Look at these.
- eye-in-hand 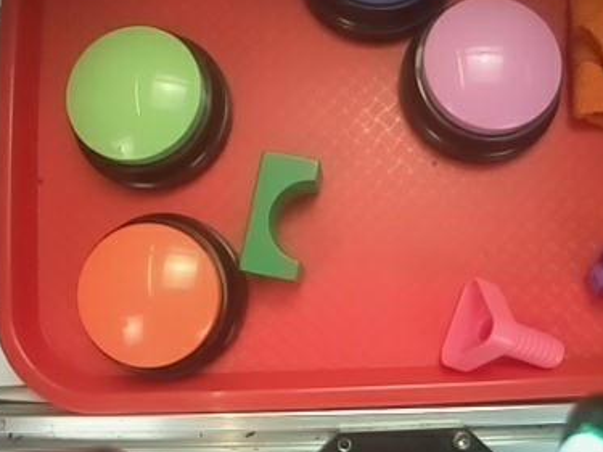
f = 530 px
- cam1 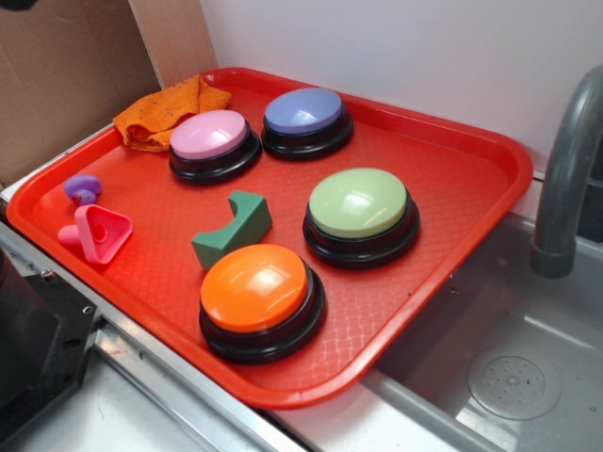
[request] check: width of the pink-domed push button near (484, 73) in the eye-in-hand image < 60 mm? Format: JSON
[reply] {"answer": false}
